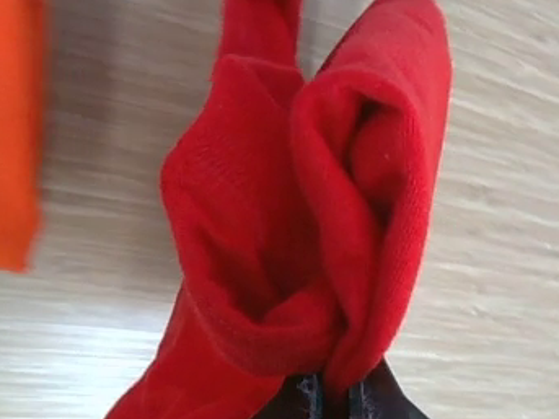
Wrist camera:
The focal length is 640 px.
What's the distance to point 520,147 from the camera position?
~0.429 m

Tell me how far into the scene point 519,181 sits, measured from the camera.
~0.433 m

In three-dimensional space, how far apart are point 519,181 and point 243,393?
~0.340 m

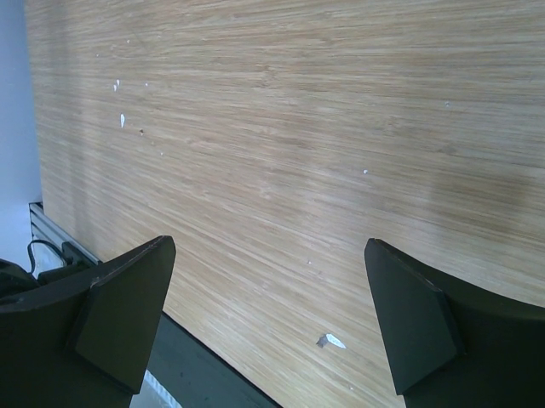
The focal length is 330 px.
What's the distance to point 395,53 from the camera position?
~0.190 m

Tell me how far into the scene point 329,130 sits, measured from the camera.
~0.225 m

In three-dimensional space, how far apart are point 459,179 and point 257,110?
~0.154 m

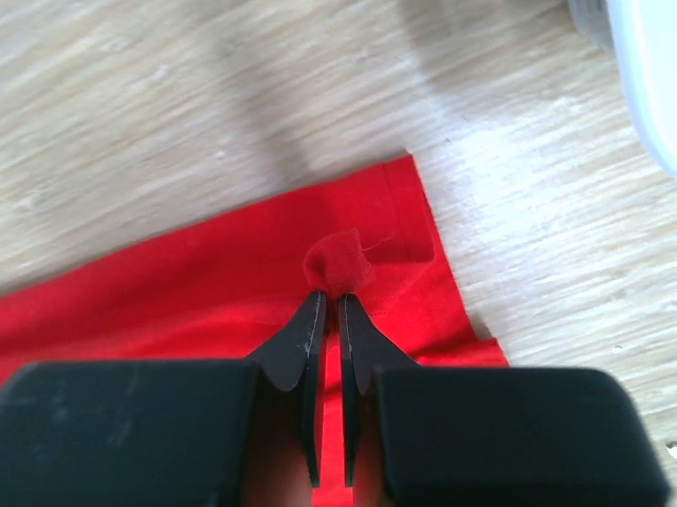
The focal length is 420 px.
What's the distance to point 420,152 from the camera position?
~0.188 m

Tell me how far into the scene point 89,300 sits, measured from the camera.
~0.219 m

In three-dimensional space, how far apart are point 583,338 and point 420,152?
~0.138 m

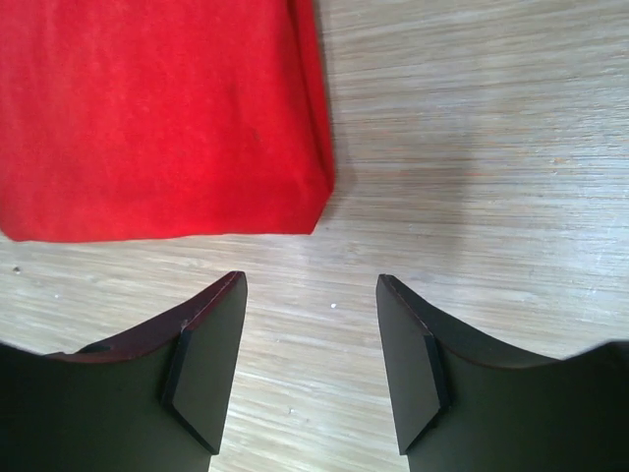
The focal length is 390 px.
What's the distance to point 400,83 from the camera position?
~0.156 m

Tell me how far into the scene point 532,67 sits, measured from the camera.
~0.137 m

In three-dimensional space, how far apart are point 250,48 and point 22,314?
~0.316 m

